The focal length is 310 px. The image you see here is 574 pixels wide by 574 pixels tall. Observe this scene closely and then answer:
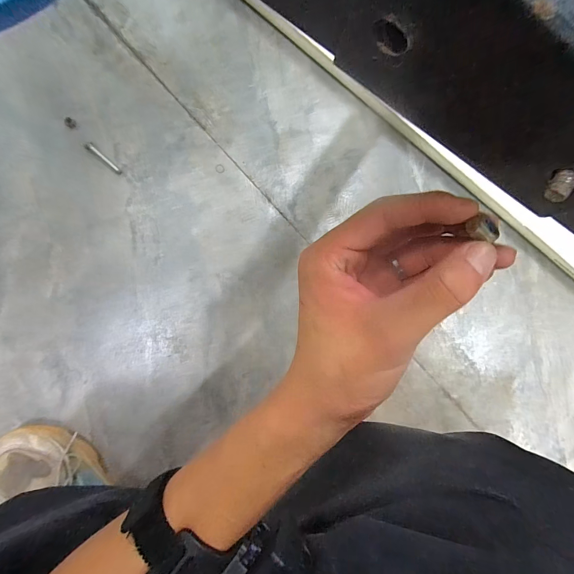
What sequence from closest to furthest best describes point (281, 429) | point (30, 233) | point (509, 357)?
point (281, 429)
point (30, 233)
point (509, 357)

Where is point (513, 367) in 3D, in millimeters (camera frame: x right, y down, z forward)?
(421, 151, 585)

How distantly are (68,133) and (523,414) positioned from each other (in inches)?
35.19

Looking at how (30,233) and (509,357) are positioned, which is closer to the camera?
(30,233)

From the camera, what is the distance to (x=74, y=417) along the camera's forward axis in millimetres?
448

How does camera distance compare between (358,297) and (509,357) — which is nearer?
(358,297)

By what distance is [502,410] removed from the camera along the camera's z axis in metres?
0.580

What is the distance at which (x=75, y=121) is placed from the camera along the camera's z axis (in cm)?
46.4

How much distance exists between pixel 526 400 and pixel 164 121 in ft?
2.601

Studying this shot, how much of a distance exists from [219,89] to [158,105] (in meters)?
0.098

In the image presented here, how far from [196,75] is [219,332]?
0.405 m

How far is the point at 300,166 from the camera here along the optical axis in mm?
526

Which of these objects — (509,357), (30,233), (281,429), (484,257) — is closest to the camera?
(484,257)

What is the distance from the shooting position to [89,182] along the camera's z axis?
46.6 centimetres

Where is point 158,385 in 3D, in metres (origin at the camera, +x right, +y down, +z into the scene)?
(-0.192, 0.147, 0.472)

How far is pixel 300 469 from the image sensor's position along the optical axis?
16.2cm

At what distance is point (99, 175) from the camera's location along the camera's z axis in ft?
1.530

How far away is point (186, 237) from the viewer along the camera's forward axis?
0.485 meters

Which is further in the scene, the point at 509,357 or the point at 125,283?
the point at 509,357

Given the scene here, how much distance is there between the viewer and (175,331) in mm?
479

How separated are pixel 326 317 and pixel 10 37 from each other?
625mm

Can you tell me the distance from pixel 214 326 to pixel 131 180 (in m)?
0.254

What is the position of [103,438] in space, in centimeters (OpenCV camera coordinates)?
(-26.7, 22.1, 45.8)
